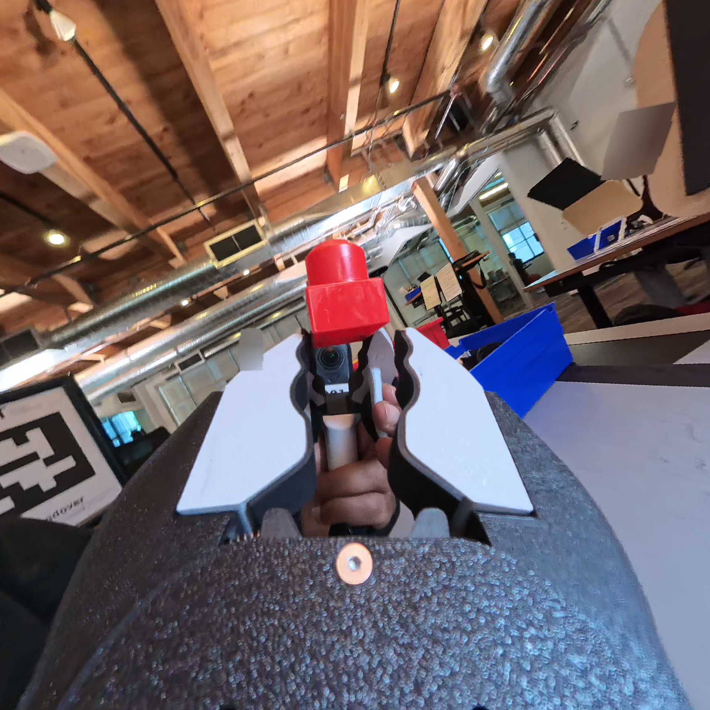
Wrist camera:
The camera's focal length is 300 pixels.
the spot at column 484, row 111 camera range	4.10 m
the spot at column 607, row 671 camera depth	0.04 m
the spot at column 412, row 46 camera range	3.16 m
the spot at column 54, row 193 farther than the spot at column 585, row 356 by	2.12 m
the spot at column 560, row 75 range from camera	3.93 m
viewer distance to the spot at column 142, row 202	3.21 m
